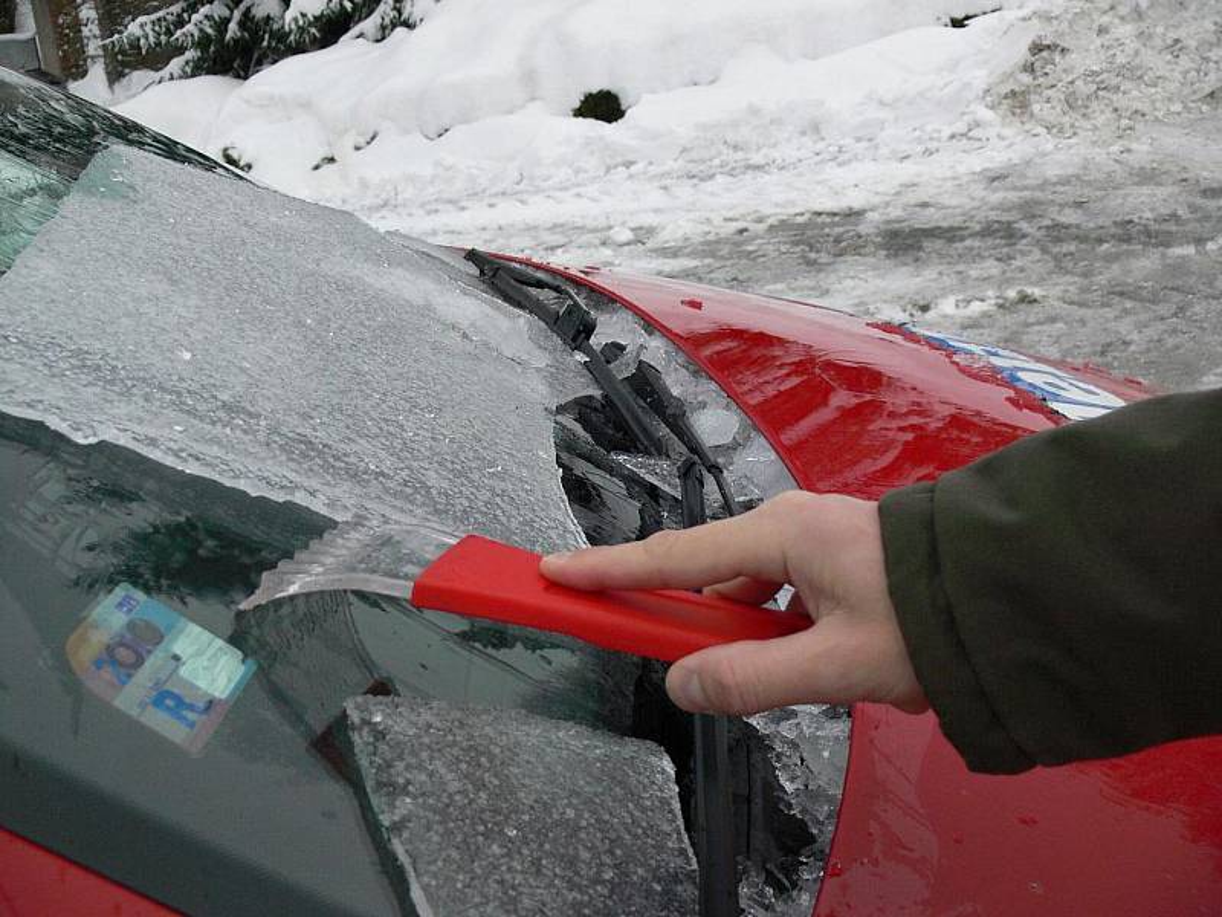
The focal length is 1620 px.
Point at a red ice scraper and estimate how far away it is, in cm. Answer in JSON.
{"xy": [518, 590], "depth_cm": 70.1}
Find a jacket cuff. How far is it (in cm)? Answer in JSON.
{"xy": [940, 636], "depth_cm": 66.3}
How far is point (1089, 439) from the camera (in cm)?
68.2
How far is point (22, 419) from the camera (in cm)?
76.7
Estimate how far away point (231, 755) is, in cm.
70.1
